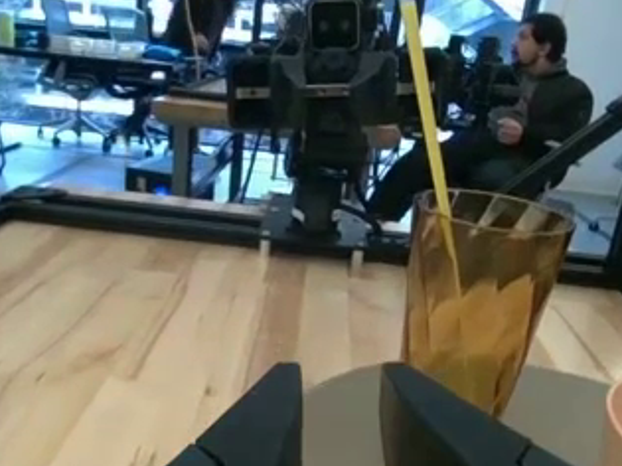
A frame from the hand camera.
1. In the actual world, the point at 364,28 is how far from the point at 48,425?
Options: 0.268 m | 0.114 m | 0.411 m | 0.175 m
0.411 m
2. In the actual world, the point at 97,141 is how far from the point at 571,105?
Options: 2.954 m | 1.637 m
2.954 m
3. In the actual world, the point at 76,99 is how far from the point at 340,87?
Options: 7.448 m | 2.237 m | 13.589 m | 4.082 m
4.082 m
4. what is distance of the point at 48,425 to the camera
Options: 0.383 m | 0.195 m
0.383 m
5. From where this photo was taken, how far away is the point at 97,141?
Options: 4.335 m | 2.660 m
4.335 m
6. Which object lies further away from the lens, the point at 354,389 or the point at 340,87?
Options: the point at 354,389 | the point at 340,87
the point at 340,87
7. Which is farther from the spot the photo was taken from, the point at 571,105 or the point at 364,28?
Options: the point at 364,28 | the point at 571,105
the point at 571,105
